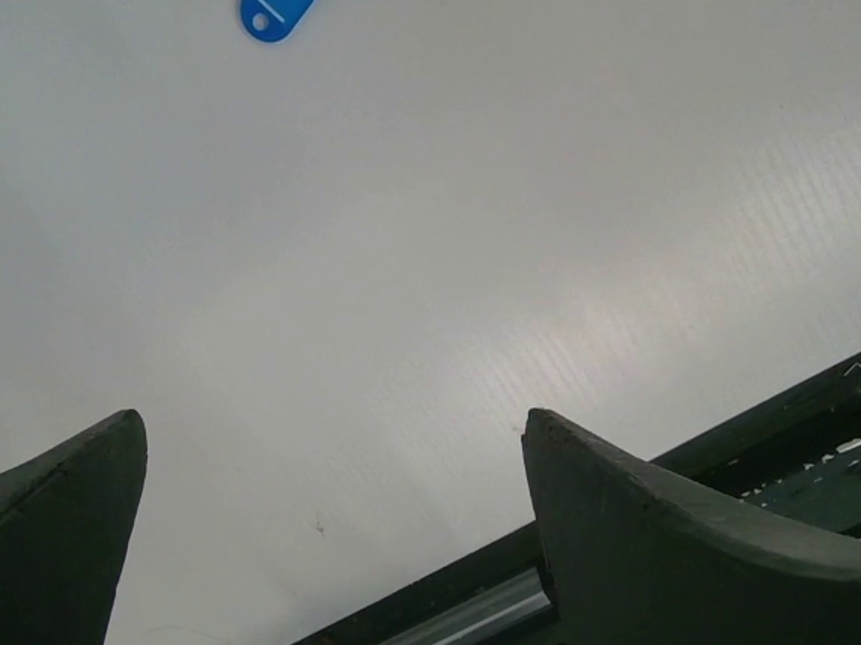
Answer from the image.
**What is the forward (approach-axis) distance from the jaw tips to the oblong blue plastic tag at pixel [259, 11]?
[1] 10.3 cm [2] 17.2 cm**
2

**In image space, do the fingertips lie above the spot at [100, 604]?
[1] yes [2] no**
1

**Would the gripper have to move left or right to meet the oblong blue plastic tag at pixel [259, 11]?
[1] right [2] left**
2

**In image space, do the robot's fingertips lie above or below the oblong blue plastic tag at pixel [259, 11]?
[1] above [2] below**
2

